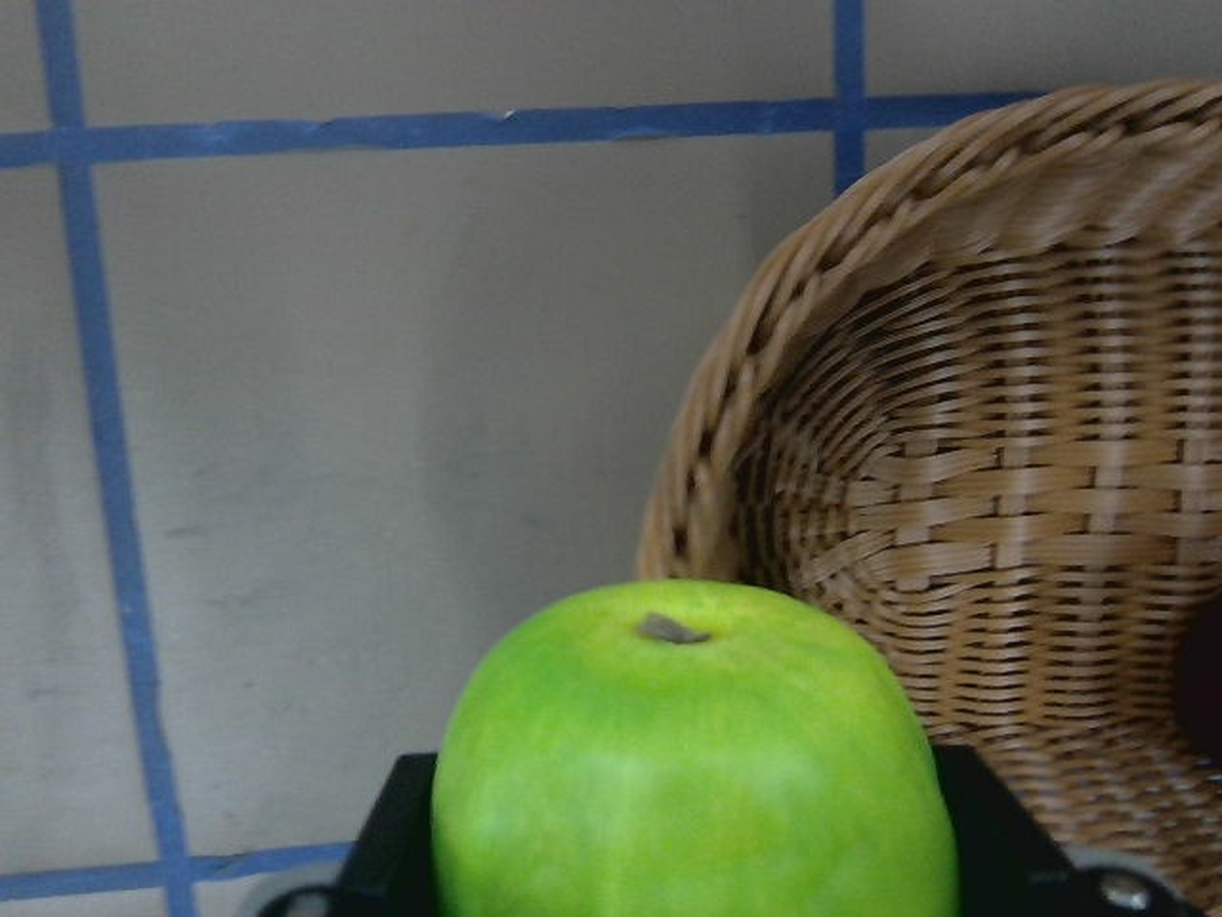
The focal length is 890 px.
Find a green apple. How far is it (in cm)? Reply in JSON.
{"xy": [673, 746], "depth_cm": 11.7}
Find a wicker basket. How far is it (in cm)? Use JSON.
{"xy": [948, 434], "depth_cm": 28.8}
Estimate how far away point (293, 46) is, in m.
0.258
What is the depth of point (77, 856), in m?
0.297
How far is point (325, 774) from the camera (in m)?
0.300
